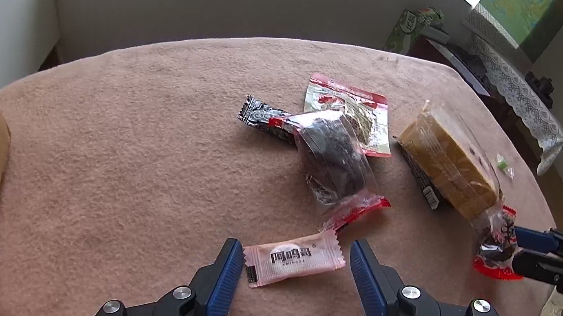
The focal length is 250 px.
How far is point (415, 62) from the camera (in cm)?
34.8
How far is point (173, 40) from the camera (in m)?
0.559
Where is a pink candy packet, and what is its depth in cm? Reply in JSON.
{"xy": [316, 253], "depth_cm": 12.5}
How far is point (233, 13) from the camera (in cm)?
56.7
